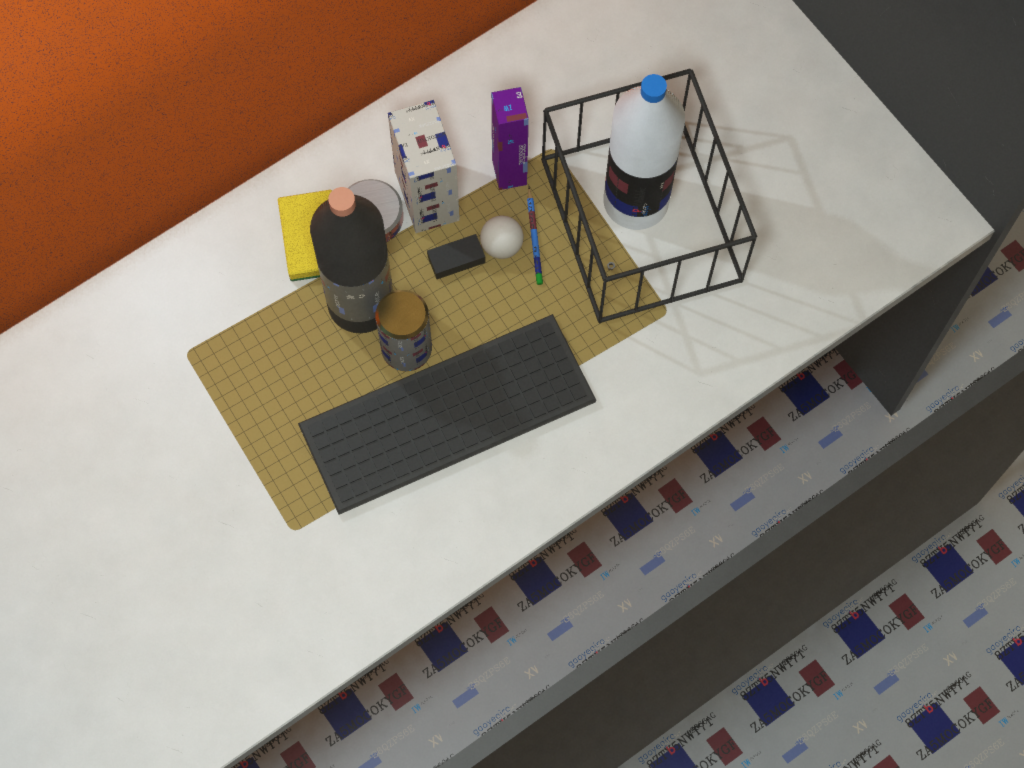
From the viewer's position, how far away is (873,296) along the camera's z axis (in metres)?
2.436

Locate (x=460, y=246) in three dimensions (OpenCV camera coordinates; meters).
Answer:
(-0.067, -0.180, 2.435)

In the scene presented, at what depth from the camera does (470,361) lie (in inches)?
93.83

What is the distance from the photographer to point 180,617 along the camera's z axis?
228.6 centimetres

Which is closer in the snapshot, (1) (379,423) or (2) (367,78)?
(1) (379,423)

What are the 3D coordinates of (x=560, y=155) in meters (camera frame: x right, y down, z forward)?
(0.061, -0.288, 2.345)

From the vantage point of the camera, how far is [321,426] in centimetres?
235.2

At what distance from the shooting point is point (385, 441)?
7.697 ft

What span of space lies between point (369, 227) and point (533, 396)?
0.334 meters

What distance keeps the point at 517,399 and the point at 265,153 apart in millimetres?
747

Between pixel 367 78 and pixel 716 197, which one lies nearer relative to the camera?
pixel 716 197

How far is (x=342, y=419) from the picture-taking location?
2356 millimetres

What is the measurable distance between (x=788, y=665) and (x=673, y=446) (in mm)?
786

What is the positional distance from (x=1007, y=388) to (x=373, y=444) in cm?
77.8

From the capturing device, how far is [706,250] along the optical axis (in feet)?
7.548

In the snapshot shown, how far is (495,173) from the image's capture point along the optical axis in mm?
2486

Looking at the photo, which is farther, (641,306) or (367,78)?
(367,78)
